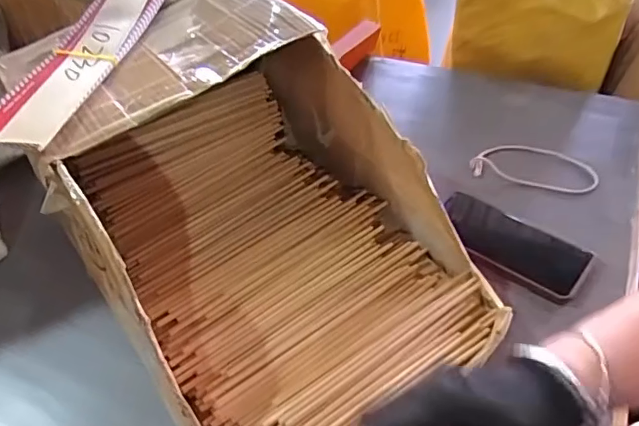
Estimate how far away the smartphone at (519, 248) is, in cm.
54.1
